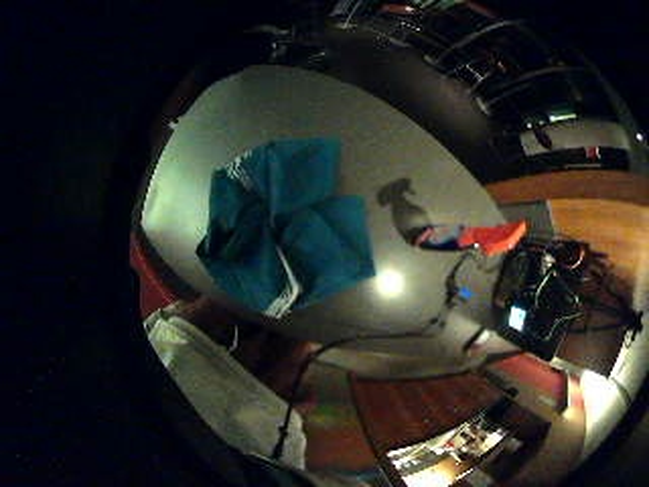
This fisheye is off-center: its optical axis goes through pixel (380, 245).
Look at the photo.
[INFO] relative depth the surface at (x=416, y=266) wrt the surface at (x=254, y=157): 17.2 cm
[INFO] relative depth the surface at (x=295, y=155) wrt the surface at (x=238, y=197): 5.0 cm
